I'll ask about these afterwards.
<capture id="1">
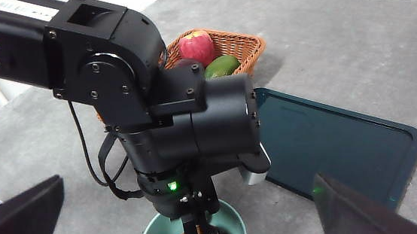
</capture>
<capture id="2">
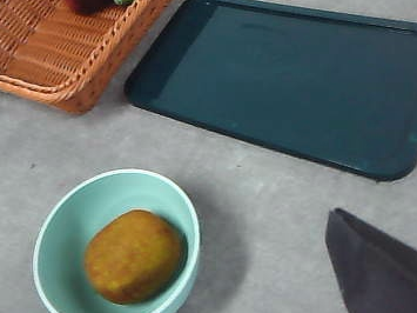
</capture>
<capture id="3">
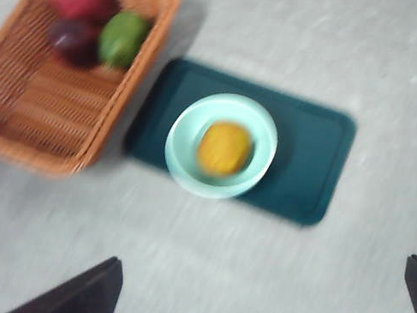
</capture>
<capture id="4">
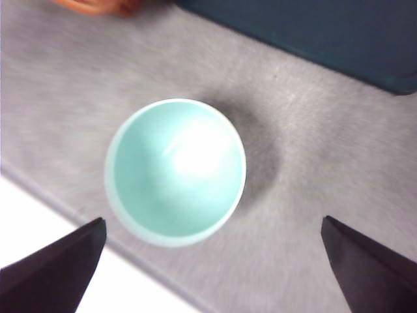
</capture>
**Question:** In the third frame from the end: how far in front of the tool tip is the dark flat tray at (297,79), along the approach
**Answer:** 345 mm

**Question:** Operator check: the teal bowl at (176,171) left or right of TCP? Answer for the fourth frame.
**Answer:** left

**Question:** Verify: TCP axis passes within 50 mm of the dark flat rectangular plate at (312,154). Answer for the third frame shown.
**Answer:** no

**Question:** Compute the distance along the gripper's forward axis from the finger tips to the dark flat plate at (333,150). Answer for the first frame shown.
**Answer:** 312 mm

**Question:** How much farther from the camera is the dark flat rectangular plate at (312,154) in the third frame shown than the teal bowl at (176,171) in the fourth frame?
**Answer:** 190 mm

